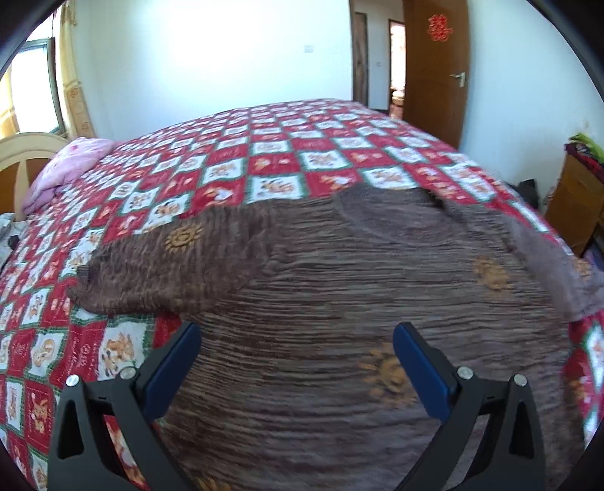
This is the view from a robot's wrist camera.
* **which nearer the spot at x=388, y=354 vs the spot at x=470, y=126:** spot at x=388, y=354
* **Distance (the spot at x=388, y=354, the spot at x=469, y=231) (cm):** 19.7
* **measured depth of the spot at x=259, y=423 (cm):** 12.2
* **depth to the spot at x=469, y=231 (cm):** 22.8
* **estimated depth of the spot at x=426, y=274 (cm):** 19.9
